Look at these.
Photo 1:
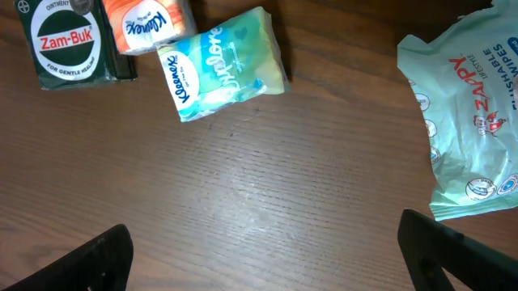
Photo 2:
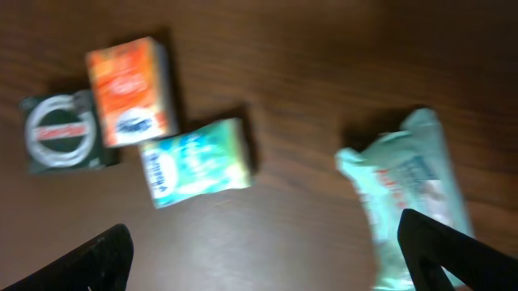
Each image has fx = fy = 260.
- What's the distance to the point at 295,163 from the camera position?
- The point at 295,163 is at a depth of 21.1cm.
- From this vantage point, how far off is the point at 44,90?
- The image puts the point at 44,90 at a depth of 22.9cm.
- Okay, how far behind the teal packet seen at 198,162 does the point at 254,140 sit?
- Compared with the teal packet seen at 198,162, the point at 254,140 is farther from the lens by 2.9cm.
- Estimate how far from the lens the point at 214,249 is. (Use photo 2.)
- The point at 214,249 lies at roughly 22.1cm from the camera.
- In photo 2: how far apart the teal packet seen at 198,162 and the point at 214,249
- The actual distance between the teal packet seen at 198,162 and the point at 214,249 is close to 8.5cm.
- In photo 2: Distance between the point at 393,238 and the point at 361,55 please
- Going straight from the point at 393,238 to the point at 361,55 covers 13.7cm.
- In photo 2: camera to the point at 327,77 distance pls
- By my estimate, the point at 327,77 is 20.5cm from the camera.
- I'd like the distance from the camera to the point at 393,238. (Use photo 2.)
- The distance between the lens and the point at 393,238 is 18.4cm.
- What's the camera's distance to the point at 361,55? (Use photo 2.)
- The estimated depth of the point at 361,55 from the camera is 20.2cm.
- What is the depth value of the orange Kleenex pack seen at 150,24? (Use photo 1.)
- Looking through the camera, the orange Kleenex pack seen at 150,24 is about 16.1cm away.
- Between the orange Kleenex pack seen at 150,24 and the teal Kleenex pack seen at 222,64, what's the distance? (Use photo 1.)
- Measured in 3D, the distance from the orange Kleenex pack seen at 150,24 to the teal Kleenex pack seen at 222,64 is 5.4cm.
